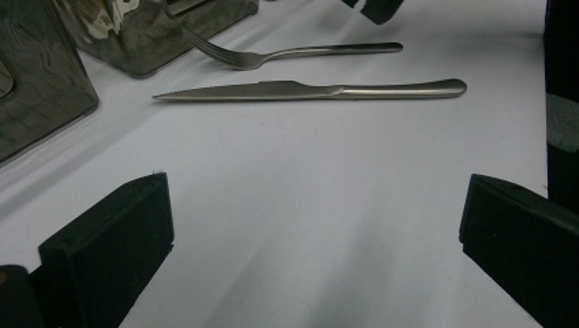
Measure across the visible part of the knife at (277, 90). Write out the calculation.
Physical span ≈ 22.1 cm
Edges: (174, 92), (466, 88)
Apparent span = √((466 − 174)² + (92 − 88)²) = 292 px
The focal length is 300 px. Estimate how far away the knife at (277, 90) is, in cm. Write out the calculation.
Depth = focal length × physical span / apparent span = 300 × 22.1 / 292 = 22.7 cm
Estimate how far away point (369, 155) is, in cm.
18.8
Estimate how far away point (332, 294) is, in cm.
13.4
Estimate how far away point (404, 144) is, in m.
0.198
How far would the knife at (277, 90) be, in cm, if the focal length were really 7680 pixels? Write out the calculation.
Depth = focal length × physical span / apparent span = 7680 × 22.1 / 292 = 581.3 cm
